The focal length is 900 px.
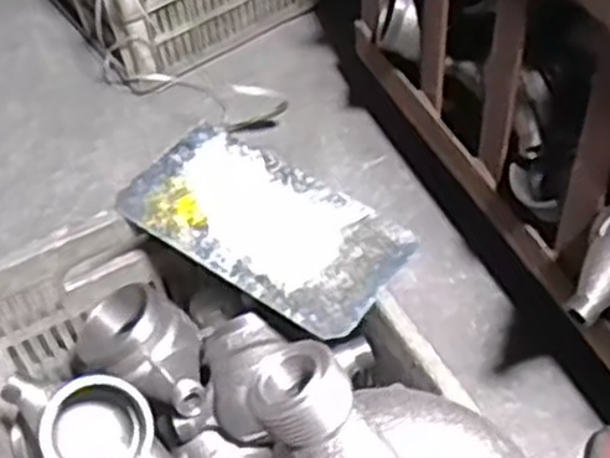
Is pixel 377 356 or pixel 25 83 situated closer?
pixel 377 356

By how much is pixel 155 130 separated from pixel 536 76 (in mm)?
547

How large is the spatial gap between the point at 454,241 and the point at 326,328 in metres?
0.414

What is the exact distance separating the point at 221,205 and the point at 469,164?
0.317 m

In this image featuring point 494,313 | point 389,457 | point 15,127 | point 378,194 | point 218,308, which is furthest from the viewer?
point 15,127

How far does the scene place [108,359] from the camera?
726 millimetres

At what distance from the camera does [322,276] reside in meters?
0.688

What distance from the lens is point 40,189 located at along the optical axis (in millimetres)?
1126

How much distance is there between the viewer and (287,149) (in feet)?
3.798

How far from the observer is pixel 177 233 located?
725 millimetres

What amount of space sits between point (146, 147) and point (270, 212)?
1.571ft

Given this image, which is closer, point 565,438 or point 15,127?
point 565,438

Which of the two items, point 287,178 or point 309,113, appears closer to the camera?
point 287,178

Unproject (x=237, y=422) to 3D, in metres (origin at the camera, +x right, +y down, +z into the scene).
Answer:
(-0.052, 0.150, 0.703)

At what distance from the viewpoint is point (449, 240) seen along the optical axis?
1.042m

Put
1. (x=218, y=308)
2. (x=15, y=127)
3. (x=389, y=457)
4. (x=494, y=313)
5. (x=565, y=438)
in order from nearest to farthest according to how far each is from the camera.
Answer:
(x=389, y=457) < (x=218, y=308) < (x=565, y=438) < (x=494, y=313) < (x=15, y=127)

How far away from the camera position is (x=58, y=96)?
124.4 centimetres

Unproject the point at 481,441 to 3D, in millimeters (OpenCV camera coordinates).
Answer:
(50, 59, 252)

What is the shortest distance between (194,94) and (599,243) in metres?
0.670

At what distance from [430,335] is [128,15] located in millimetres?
556

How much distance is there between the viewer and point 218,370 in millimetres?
711

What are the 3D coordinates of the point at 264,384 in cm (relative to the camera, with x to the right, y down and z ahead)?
(-1.0, 4.0, 23.4)

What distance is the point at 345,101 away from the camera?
47.69 inches
